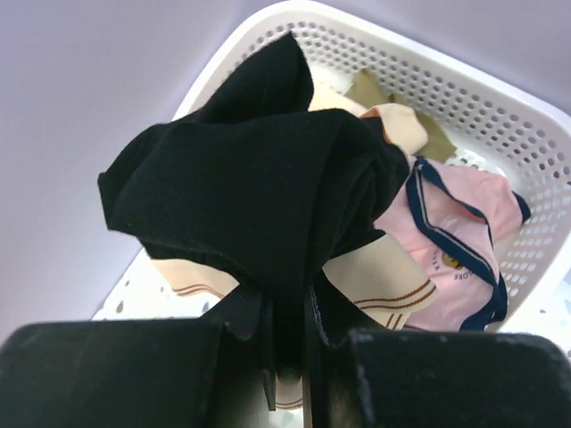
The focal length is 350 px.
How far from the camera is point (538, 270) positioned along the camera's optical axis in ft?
0.84

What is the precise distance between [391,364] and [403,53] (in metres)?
0.34

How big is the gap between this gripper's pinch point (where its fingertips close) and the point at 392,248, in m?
0.05

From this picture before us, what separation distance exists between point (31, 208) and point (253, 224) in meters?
0.30

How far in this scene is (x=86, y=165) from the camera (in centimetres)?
32.9

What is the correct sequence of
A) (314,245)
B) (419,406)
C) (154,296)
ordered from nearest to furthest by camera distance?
(419,406) → (314,245) → (154,296)

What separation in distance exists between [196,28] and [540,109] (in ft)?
1.01

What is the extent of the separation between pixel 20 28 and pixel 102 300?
33.1 centimetres

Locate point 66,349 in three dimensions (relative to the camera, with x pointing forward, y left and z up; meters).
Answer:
(0.032, 0.021, -0.012)

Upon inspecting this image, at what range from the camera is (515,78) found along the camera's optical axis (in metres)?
0.27

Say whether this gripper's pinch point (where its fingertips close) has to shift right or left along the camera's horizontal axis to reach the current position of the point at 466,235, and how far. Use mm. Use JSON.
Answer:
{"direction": "right", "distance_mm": 135}

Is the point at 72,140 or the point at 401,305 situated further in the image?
the point at 72,140

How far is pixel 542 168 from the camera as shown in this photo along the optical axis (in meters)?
0.30

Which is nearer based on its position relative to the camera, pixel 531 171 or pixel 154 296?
pixel 531 171

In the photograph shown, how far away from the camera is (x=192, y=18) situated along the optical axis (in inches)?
12.81

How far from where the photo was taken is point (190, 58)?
0.35m

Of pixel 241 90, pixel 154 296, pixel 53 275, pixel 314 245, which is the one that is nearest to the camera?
pixel 314 245

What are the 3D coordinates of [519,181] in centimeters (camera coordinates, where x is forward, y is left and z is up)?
(33.1, -21.6, 3.6)

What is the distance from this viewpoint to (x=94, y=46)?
27.4cm

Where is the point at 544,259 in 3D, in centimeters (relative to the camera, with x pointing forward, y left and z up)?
(25.8, -18.7, -3.0)

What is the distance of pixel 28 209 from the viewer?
1.013 ft

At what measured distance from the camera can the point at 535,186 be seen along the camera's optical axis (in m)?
0.31

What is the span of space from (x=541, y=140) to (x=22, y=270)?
485mm

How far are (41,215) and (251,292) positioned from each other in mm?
316

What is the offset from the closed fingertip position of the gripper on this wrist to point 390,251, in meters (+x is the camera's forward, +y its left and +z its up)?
(0.008, -0.045, 0.003)

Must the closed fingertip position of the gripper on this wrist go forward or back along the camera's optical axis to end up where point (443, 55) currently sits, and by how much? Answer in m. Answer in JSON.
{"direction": "forward", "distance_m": 0.144}

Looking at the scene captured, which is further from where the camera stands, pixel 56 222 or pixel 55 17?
pixel 56 222
